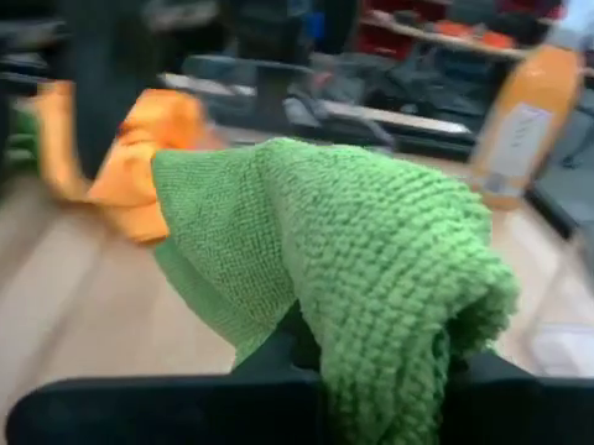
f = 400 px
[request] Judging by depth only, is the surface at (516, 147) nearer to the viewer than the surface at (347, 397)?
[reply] no
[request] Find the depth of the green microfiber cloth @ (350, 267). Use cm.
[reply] 7.0 centimetres
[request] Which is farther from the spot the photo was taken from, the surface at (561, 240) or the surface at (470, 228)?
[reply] the surface at (561, 240)
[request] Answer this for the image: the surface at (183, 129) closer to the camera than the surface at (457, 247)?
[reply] no
